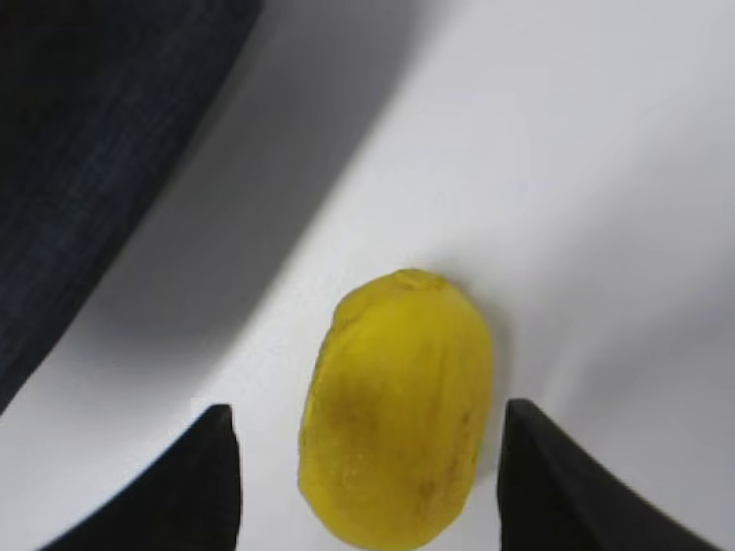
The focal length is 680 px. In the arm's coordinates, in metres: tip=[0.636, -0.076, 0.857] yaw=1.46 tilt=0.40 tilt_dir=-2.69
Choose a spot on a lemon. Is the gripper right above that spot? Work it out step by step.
Lemon: pixel (395, 406)
Where the gripper would land: (392, 407)
Error right in the image ~ 0.001 m
Error up in the image ~ 0.000 m
Image right, in the arm's axes = (cos(yaw), sin(yaw)) = (cos(1.46), sin(1.46)) = (0.111, 0.994)
Image up, in the arm's axes = (-sin(yaw), cos(yaw)) = (-0.994, 0.111)
Move = error right * image right + error up * image up = 0.001 * (0.111, 0.994) + 0.000 * (-0.994, 0.111) = (0.000, 0.001) m
Target = tip + move = (0.636, -0.076) + (0.000, 0.001) = (0.636, -0.075) m
Distance to move = sqrt(0.000**2 + 0.001**2) = 0.001 m
Lined up (within 0.02 m)? 0.001 < 0.02, so yes
